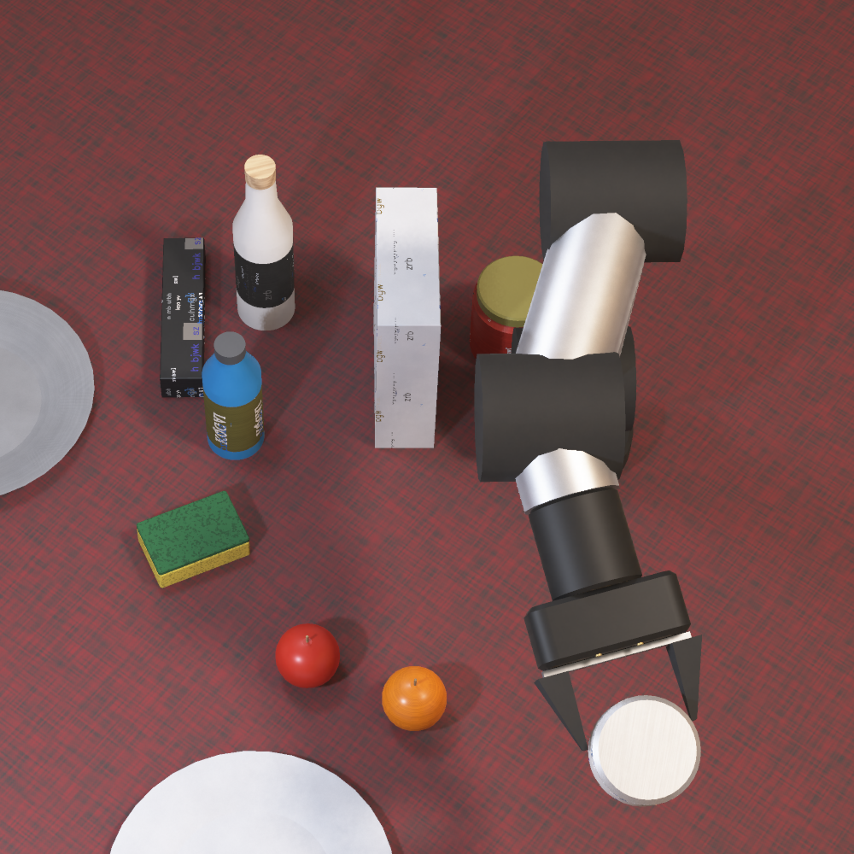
1. How far does the camera sit from the surface at 72,418?
Options: 1.16 metres | 2.45 metres
2.45 metres
2. How far does the camera sit from the bottle at 233,399?
Options: 1.47 metres | 2.36 metres
2.36 metres
3. How far does the camera sit from the can at 644,751?
Options: 0.88 metres | 1.90 metres | 8.76 metres | 4.07 metres
1.90 metres
4. How far does the camera sit from the box at 183,318?
Options: 5.19 metres | 0.58 metres | 2.50 metres | 1.20 metres
2.50 metres
5. How far does the camera sit from the surface at 747,786?
Options: 4.64 metres | 2.27 metres
2.27 metres
6. How far does the camera sit from the sponge at 193,539?
Options: 2.36 metres | 1.17 metres | 0.29 metres | 0.58 metres
2.36 metres
